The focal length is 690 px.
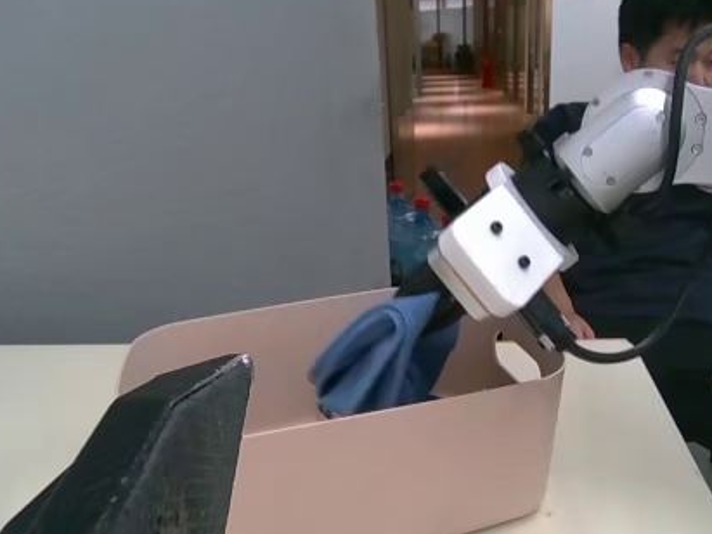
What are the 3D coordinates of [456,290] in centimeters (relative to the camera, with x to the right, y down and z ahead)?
(4.8, 1.1, 31.9)

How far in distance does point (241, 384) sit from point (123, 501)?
0.112 ft

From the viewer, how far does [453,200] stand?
0.34 m

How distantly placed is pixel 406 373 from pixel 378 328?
0.03 meters

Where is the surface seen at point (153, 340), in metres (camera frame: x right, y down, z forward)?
(-0.123, 0.046, 0.434)

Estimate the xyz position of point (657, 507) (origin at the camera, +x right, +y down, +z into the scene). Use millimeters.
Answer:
(174, 139, 373)

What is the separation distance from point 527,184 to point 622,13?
0.84 metres

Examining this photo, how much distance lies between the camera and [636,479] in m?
0.40

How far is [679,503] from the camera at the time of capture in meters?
0.37

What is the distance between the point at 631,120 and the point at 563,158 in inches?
1.36

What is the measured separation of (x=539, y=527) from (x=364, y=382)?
129 mm

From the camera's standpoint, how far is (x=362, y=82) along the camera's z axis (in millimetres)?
669

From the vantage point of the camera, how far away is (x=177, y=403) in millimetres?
77

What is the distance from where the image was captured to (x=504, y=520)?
14.43 inches

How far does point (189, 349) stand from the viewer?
44.4 centimetres

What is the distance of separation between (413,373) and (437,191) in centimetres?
10.2

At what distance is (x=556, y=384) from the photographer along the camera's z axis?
340 mm

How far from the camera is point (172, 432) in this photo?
7.3 cm
